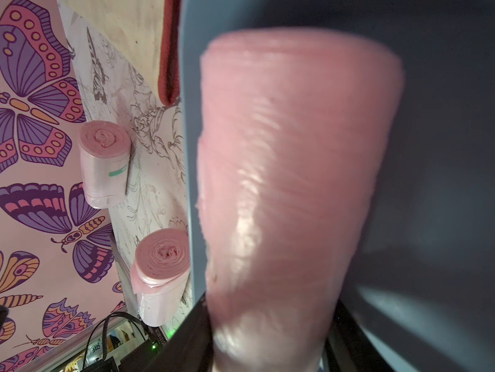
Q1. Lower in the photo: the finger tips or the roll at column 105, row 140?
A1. The finger tips are lower in the photo.

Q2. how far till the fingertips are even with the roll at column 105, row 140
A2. To be level with the roll at column 105, row 140, the gripper must still advance 6.1 in.

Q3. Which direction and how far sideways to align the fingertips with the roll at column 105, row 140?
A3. Compared with the fingertips, the roll at column 105, row 140 sits off to the side by 7.0 in left.

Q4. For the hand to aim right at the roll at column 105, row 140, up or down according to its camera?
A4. For the fingers to point right at the roll at column 105, row 140, the wrist-cam view says move up.

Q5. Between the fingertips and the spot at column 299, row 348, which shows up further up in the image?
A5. The fingertips are further up in the image.

